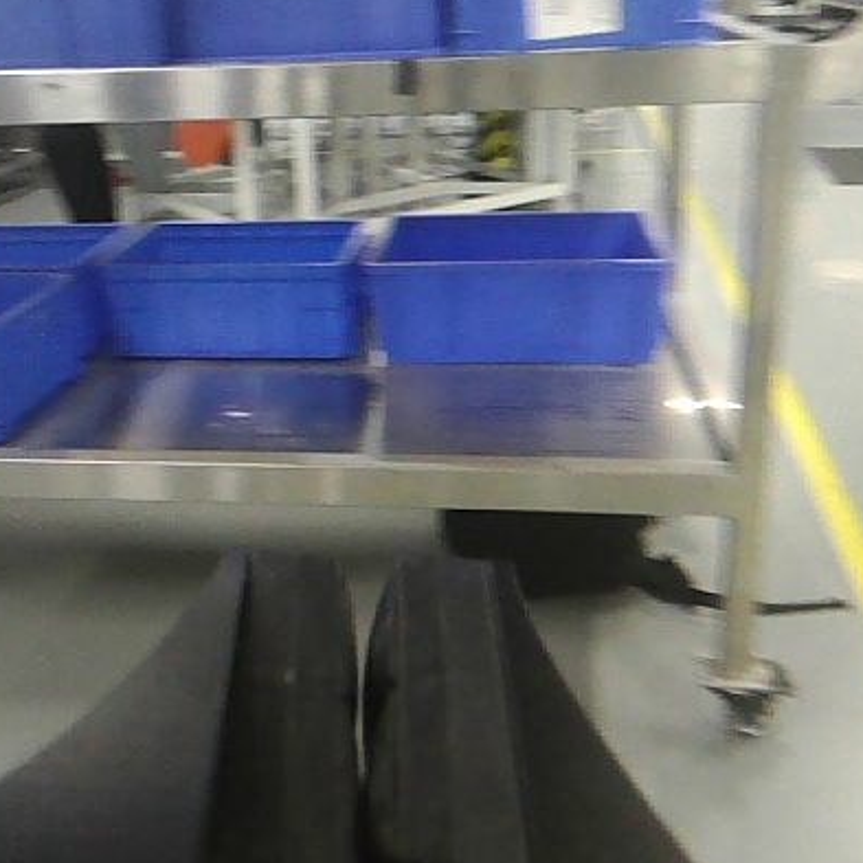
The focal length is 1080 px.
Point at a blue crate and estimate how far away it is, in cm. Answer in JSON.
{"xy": [473, 288], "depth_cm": 145.8}
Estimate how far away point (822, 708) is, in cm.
162.1
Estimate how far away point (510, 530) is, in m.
1.851
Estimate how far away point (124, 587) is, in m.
1.993
